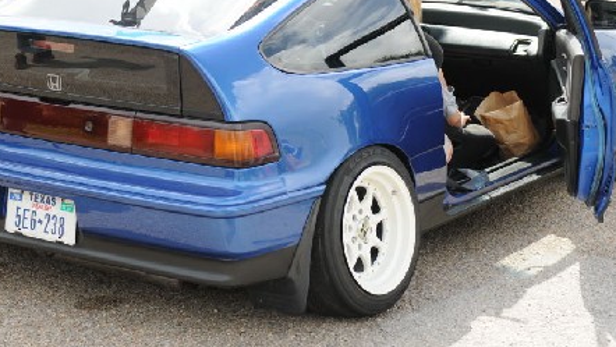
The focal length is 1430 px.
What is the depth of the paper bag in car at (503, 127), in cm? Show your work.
Opposite edges: (488, 94), (531, 151)
Physical size ≈ 33.3 cm
Size in the image = sqrt((531 - 488)^2 + (151 - 94)^2) = 71 px
Depth = focal length * physical size / size in the image = 1430 * 33.3 / 71 = 670.7 cm
